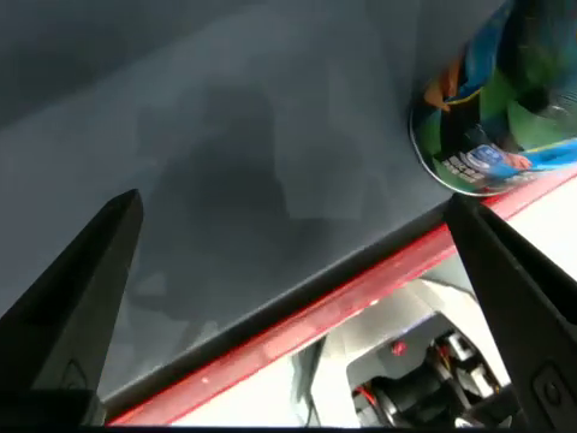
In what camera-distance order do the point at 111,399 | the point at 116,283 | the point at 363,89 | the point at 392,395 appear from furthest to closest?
the point at 392,395, the point at 363,89, the point at 111,399, the point at 116,283

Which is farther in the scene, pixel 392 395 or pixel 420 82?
pixel 392 395

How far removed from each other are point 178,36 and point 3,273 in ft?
0.472

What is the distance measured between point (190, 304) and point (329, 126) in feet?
0.359

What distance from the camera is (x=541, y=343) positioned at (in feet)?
0.280

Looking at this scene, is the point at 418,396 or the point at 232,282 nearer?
the point at 232,282

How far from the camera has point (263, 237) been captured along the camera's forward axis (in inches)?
7.34

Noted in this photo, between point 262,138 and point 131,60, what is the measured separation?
3.10 inches

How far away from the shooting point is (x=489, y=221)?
112 mm

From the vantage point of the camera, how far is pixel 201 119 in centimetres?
19.4

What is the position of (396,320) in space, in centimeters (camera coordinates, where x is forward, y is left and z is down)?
(95.1, -25.6, 25.0)

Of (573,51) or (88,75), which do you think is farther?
(88,75)

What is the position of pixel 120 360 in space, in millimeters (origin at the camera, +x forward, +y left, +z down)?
(171, 76, 65)

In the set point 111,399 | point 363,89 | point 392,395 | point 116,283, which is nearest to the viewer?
point 116,283

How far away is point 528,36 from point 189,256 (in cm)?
15.1

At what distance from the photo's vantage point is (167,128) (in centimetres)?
19.2

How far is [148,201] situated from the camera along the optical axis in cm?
18.5

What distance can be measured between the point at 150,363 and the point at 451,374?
97.8cm

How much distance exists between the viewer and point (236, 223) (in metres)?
0.187

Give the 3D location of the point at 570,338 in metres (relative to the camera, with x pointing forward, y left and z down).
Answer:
(0.078, -0.054, 0.023)

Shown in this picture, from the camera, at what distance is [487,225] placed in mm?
110

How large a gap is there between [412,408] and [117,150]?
971 millimetres

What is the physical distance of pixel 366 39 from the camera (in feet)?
0.681
